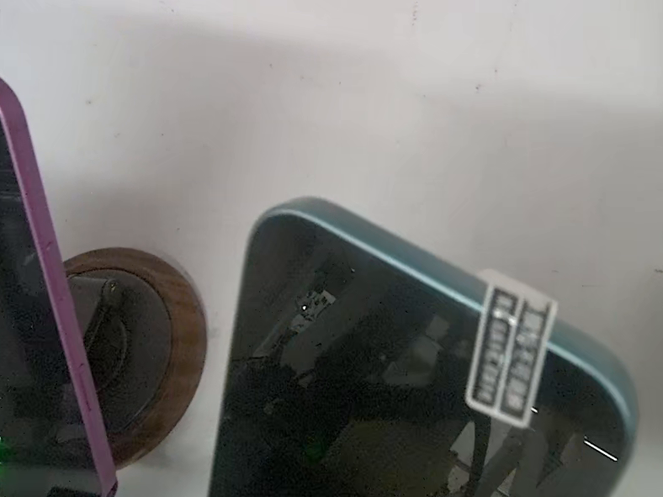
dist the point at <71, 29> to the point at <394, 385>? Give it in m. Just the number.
0.314
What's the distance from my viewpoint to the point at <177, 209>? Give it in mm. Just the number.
293
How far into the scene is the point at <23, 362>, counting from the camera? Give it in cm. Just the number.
19.6
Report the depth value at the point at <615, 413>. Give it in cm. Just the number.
9.3
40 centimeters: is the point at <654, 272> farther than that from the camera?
no
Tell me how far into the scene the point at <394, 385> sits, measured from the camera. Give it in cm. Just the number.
11.2
